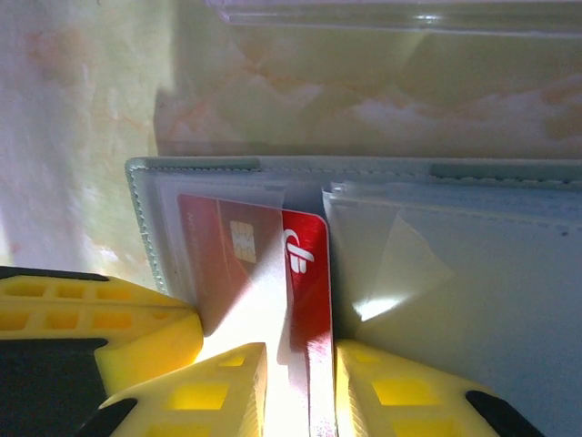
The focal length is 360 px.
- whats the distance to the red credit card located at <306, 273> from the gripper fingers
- 2.5 centimetres
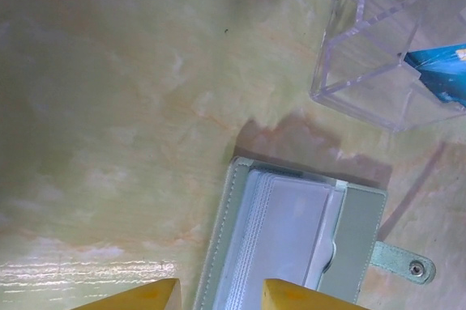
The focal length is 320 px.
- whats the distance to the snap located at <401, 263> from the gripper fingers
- 21.2 centimetres
